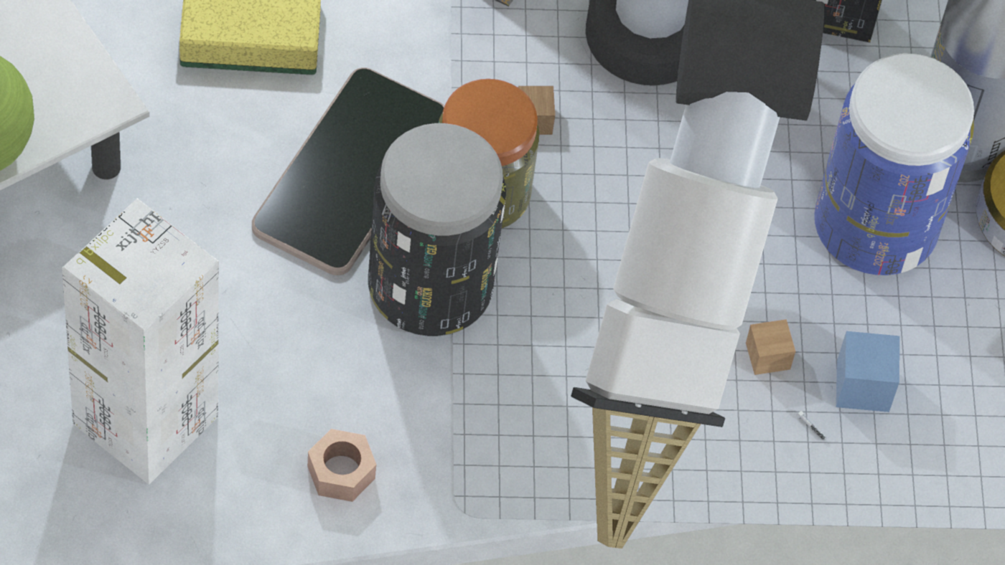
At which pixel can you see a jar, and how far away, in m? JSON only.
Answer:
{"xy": [894, 164], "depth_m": 2.284}

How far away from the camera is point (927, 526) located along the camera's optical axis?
230.6 centimetres

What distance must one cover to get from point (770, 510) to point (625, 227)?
22.8cm

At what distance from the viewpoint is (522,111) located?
91.80 inches

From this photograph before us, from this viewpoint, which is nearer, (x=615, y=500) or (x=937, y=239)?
(x=615, y=500)

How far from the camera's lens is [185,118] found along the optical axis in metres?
2.425

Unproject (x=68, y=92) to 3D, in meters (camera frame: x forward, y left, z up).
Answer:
(2.322, 0.281, 0.123)

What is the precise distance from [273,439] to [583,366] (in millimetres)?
210

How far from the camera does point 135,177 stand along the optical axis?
2.398 meters

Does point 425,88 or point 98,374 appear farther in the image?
point 425,88

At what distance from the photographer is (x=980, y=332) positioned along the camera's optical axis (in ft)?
7.816

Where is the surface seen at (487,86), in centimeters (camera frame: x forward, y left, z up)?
(234.0, 1.0, 12.8)

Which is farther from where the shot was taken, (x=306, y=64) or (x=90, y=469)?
(x=306, y=64)

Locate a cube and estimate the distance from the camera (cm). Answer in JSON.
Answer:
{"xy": [770, 347], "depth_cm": 233.7}

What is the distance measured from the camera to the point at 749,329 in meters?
2.371

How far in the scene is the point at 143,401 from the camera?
2.189 meters

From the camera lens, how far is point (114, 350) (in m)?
2.164

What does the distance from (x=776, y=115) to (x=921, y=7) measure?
1.928ft

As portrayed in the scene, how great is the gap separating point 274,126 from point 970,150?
469mm
